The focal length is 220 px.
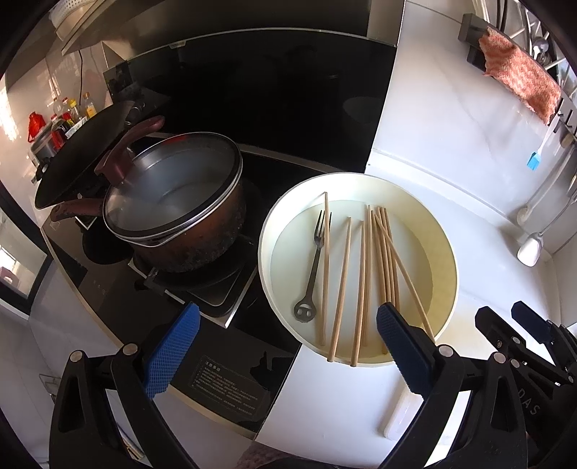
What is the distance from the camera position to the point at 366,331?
0.26m

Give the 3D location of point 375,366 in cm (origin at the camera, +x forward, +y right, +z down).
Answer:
(19.5, 9.2, 13.2)

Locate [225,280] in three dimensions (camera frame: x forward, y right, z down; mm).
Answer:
(321, -95, 59)

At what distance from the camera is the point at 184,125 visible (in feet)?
1.68

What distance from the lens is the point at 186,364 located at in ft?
0.85

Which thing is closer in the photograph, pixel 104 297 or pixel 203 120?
pixel 104 297

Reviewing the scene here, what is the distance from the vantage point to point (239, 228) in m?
0.28

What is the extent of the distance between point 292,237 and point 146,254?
0.687ft

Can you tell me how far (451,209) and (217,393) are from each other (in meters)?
0.58

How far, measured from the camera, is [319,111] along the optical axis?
35.5 cm

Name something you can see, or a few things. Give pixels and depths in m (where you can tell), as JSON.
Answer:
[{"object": "chopsticks", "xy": [382, 274], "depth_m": 0.303}, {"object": "round basin", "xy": [445, 253], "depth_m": 0.280}, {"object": "lidded pot", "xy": [180, 217]}]

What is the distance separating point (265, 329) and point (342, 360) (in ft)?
0.42

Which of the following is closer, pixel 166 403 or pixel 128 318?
pixel 166 403

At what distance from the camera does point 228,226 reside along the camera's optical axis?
25.3 centimetres

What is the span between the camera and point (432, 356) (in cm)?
6.3

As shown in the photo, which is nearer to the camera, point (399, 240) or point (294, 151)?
point (399, 240)

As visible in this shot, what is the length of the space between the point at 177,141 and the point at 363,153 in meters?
0.33

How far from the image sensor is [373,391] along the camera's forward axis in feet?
0.78
